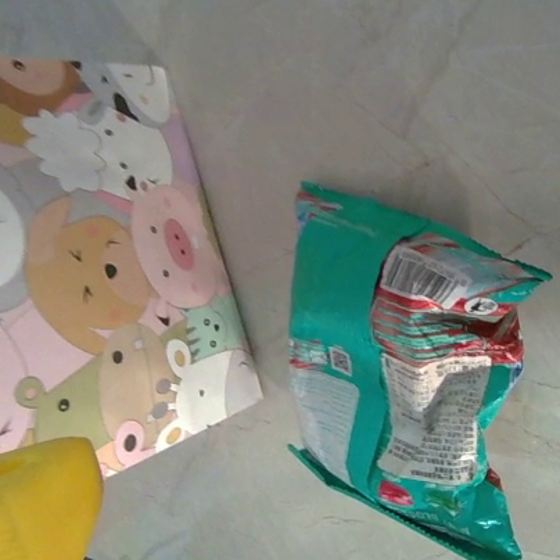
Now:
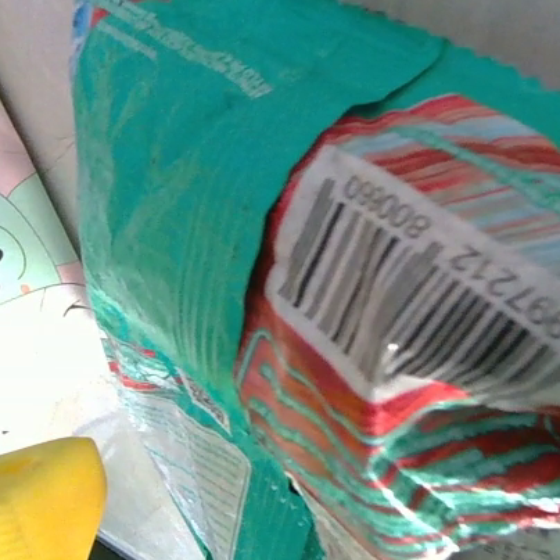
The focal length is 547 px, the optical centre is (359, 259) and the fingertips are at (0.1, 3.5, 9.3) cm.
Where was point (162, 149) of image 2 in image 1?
[341, 253]
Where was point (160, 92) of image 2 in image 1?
[339, 237]
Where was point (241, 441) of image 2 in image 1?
[357, 373]
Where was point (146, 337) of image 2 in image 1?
[318, 333]
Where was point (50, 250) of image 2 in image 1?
[236, 330]
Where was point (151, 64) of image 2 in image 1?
[335, 229]
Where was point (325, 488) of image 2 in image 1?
[397, 339]
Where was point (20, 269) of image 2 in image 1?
[224, 337]
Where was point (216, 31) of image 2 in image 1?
[356, 219]
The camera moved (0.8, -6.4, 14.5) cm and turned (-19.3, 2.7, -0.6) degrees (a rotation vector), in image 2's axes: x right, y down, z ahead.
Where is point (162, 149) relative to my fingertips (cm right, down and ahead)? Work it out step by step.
Same point in image 1: (341, 253)
Lens distortion: small
Without the rotation = (341, 253) rotated by (19.3, -2.7, 0.6) degrees = (314, 60)
Shift in x = 314 - 162 = 152 px
Pixels from centre = 314 - 359 = -45 px
Depth = (focal length * move right - pixels from centre * move ahead) / shift = (547 * 0.8 - (-45) * 14.5) / 152 = (437.6 - (-652.5)) / 152 = 1090.1 / 152 = 7.2 cm
Right of the camera = (x - centre x) * depth / focal length = (162 - 359) * 7.2 / 547 = -2.6 cm
Down from the camera = (y - centre y) * depth / focal length = (149 - 259) * 7.2 / 547 = -1.4 cm
Offset = (right, down, depth) - fingertips = (-2.6, -1.4, 7.2) - (0.1, 3.5, 9.3) = (-2.7, -4.9, -2.1) cm
Would closing now pinch that exact spot? no
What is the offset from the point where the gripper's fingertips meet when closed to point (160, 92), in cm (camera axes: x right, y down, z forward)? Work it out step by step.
Same point in image 1: (339, 237)
Lens distortion: small
Without the rotation = (339, 237) rotated by (19.3, -2.7, 0.6) degrees = (312, 42)
Shift in x = 312 - 160 = 152 px
Pixels from centre = 312 - 359 = -47 px
Depth = (focal length * move right - pixels from centre * move ahead) / shift = (547 * 0.8 - (-47) * 14.5) / 152 = (437.6 - (-681.5)) / 152 = 1119.1 / 152 = 7.4 cm
Right of the camera = (x - centre x) * depth / focal length = (160 - 359) * 7.4 / 547 = -2.7 cm
Down from the camera = (y - centre y) * depth / focal length = (92 - 259) * 7.4 / 547 = -2.3 cm
Offset = (right, down, depth) - fingertips = (-2.7, -2.3, 7.4) - (0.1, 3.5, 9.3) = (-2.8, -5.8, -1.9) cm
Would closing now pinch that exact spot? no
